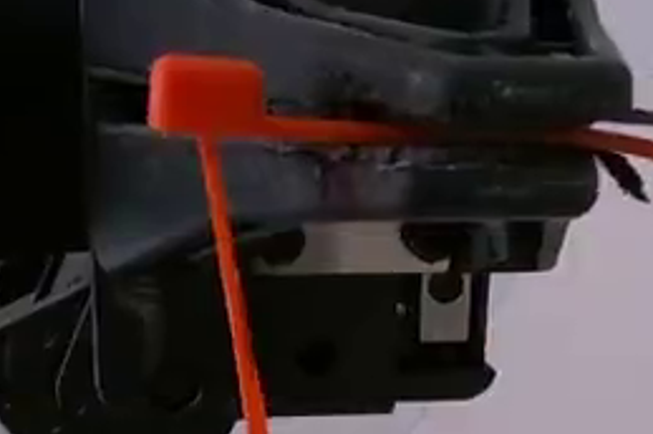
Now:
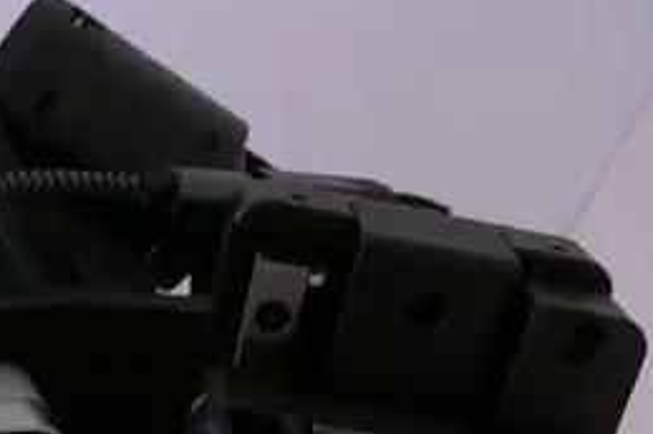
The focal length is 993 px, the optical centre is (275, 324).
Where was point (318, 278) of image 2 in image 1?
moved
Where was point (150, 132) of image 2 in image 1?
moved
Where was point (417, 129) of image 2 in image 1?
hidden
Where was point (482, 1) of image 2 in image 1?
out of view
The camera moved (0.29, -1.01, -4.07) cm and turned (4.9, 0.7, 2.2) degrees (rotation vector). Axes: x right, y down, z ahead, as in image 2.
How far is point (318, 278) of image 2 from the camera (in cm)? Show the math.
Same point in image 1: it moved, so can't triangulate
Depth by eye: about 16.1 cm
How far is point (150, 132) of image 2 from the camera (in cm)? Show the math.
Same point in image 1: it moved, so can't triangulate
Depth by eye: about 22.1 cm
